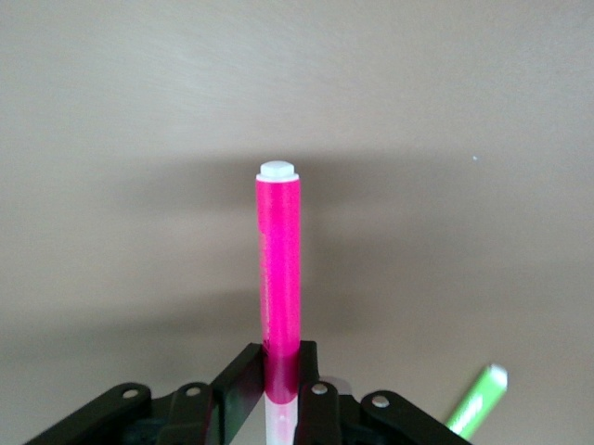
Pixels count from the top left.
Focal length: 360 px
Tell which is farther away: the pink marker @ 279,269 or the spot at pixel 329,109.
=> the spot at pixel 329,109
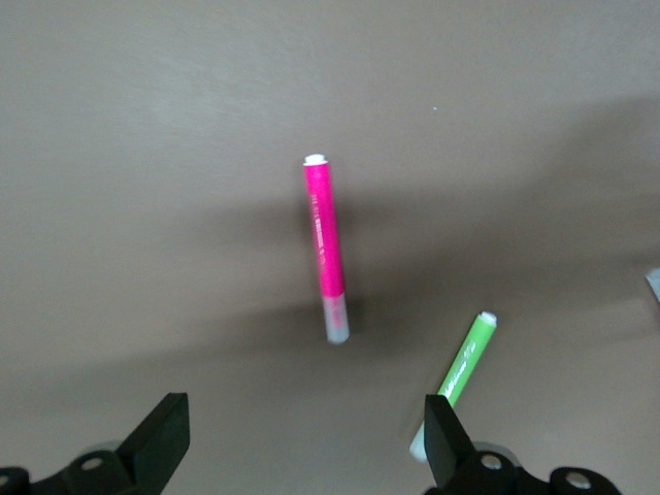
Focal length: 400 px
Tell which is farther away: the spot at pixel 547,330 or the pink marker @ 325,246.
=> the spot at pixel 547,330
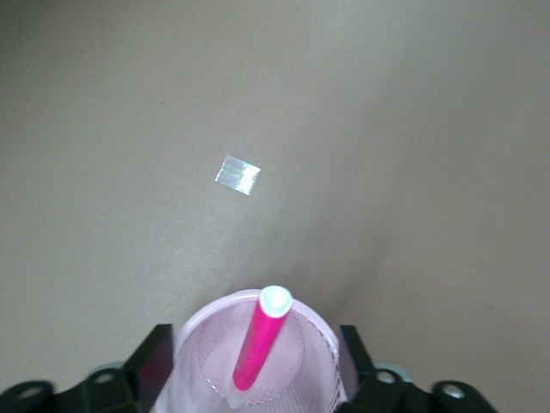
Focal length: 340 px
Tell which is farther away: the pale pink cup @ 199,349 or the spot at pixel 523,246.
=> the spot at pixel 523,246
